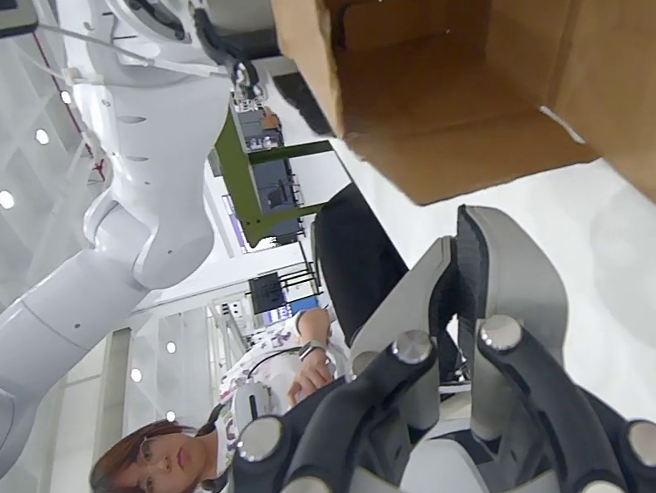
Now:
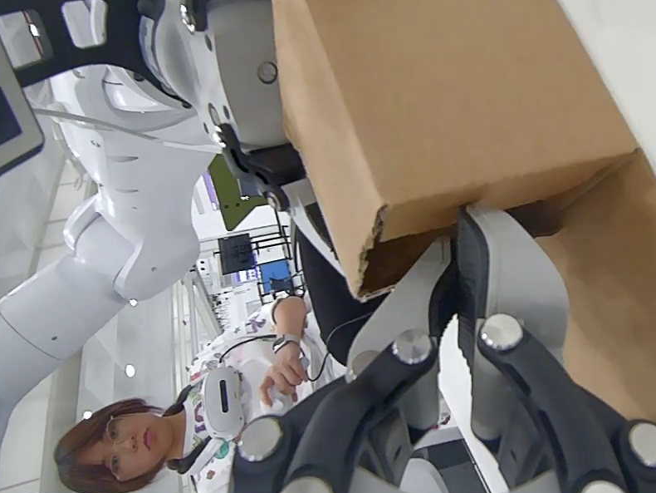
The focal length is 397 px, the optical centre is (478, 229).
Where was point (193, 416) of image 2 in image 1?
[225, 434]
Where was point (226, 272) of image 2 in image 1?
[257, 311]
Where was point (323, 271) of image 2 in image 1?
[341, 271]
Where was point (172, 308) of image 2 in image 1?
[208, 352]
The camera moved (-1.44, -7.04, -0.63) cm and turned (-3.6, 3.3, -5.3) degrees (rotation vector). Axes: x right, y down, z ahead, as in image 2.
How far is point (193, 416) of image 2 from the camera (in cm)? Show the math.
Same point in image 1: (225, 434)
Lens distortion: too large to triangulate
Depth ≈ 84.4 cm
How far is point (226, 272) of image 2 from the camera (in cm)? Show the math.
Same point in image 1: (257, 311)
Lens distortion: small
Without the rotation = (257, 311) rotated by (3.6, -3.3, 5.3) degrees = (223, 265)
Disparity in y = 265 - 272 = -7 px, too small to triangulate
Depth ≈ 481.3 cm
